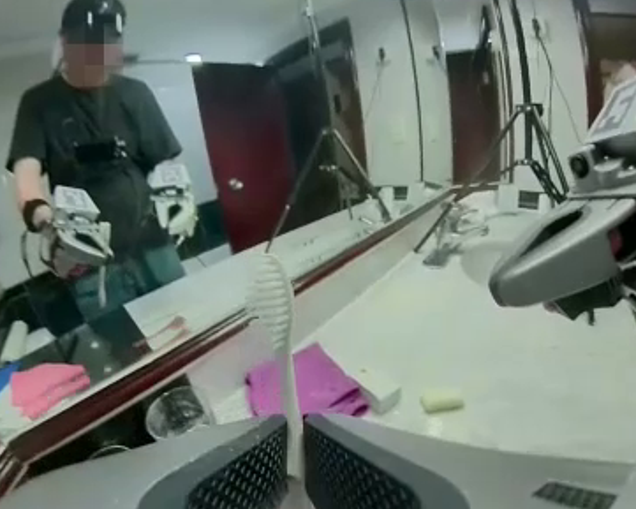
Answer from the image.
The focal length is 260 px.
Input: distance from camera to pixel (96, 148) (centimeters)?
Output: Looks like 63.3 cm.
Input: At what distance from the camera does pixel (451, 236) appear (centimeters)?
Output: 77.3 cm, roughly.
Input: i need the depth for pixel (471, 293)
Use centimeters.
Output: Maybe 57.6 cm.
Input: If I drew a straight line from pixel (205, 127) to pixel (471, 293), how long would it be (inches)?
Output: 68.7 in or so.
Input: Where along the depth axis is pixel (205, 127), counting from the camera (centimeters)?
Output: I'd say 158.4 cm.
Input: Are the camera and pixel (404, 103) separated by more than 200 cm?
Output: No.
